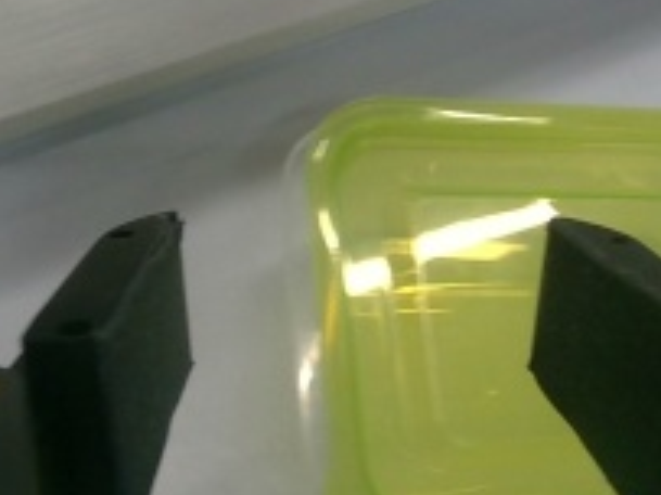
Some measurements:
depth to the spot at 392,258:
17 centimetres.
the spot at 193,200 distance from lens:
21 centimetres.
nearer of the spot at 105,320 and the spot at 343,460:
The spot at 105,320.
